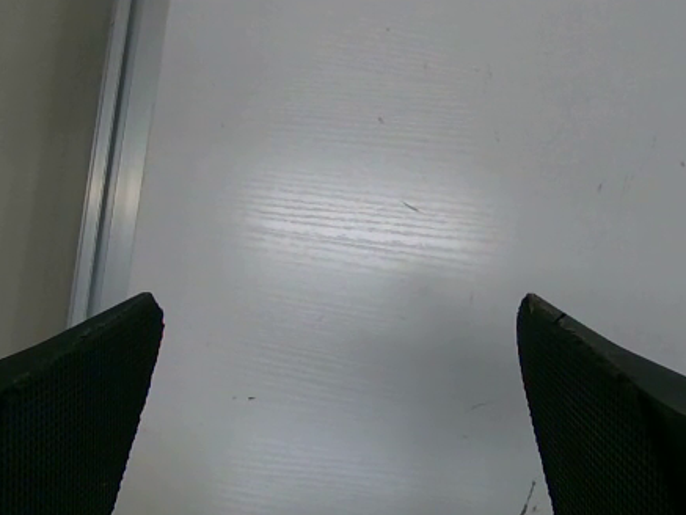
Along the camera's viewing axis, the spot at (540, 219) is 37.2 cm out.
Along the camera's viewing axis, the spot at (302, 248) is 38.9 cm out.
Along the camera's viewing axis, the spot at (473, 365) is 37.5 cm out.
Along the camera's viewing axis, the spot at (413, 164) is 38.2 cm out.
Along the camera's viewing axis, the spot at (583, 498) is 10.3 cm out.
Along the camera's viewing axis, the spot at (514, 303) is 37.3 cm out.
